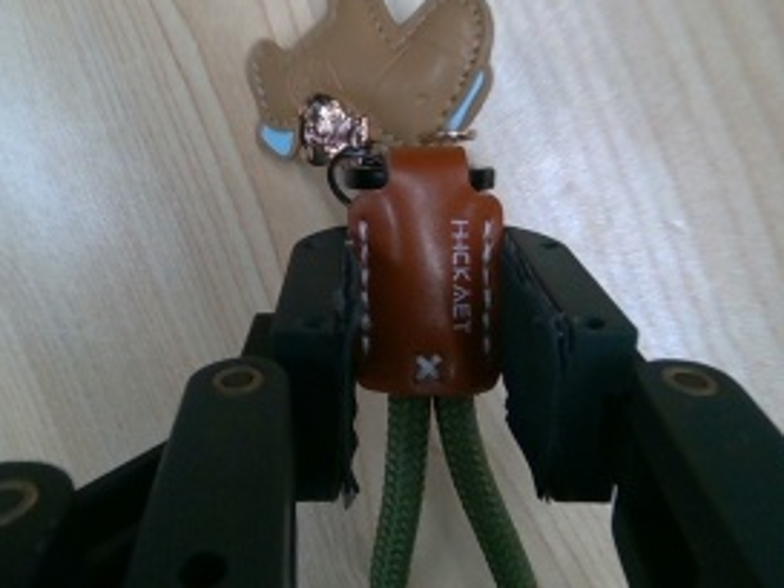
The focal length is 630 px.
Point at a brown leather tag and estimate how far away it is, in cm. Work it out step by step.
Location: (426, 225)
Edges: (425, 147), (425, 394)
Apparent span = 394 − 147 = 247 px
Real span ≈ 3.4 cm
Distance from the camera = focal length × real span ÷ apparent span = 630 × 3.4 ÷ 247 = 8.7 cm
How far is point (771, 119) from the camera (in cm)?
13.7
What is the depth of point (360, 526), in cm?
14.2
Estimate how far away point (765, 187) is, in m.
0.137
